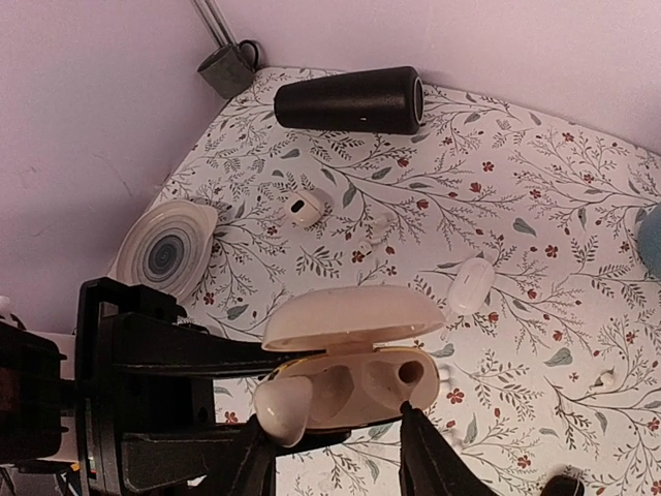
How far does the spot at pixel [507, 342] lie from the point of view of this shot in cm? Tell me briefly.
Maybe 33.0 cm.
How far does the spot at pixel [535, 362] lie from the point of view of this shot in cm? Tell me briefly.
Maybe 31.2 cm.
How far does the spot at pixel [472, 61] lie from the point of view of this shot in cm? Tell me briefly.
Maybe 44.4 cm.
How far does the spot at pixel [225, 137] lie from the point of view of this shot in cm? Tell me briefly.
Maybe 59.5 cm.
